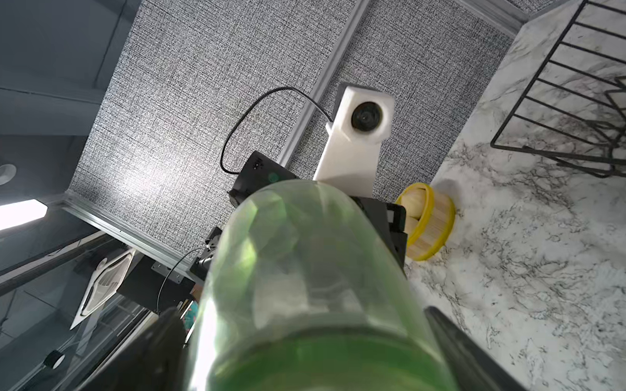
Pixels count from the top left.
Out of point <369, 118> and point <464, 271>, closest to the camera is point <369, 118>.
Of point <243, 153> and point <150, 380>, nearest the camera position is point <150, 380>.
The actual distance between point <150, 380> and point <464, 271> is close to 53.3 centimetres.
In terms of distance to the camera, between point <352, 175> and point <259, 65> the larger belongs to point <259, 65>.
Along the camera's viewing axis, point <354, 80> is 73.7 centimetres out.
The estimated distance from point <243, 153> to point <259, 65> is 24.3 centimetres.
